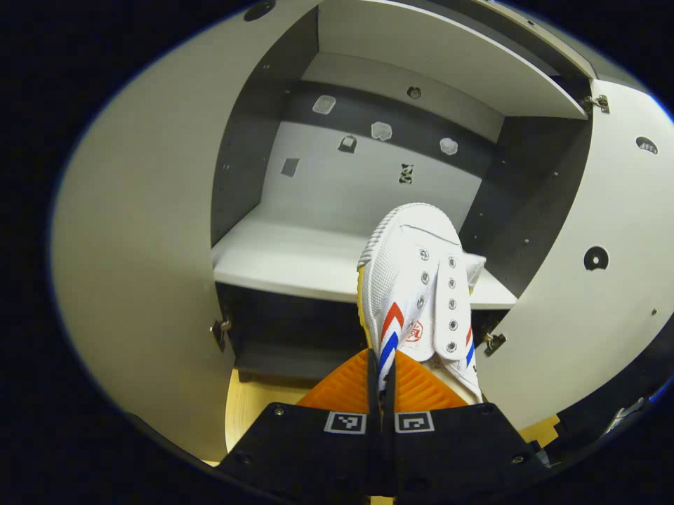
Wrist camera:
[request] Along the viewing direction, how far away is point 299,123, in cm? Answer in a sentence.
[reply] The depth at point 299,123 is 46.9cm.
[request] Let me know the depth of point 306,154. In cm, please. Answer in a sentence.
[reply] The distance from the camera to point 306,154 is 51.5cm.
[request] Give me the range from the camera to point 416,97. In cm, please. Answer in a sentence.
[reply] Point 416,97 has a depth from the camera of 43.9cm.
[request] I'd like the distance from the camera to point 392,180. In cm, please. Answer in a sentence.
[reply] Looking through the camera, point 392,180 is about 57.0cm away.
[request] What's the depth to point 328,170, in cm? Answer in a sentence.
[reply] From the viewpoint of this photo, point 328,170 is 54.1cm away.
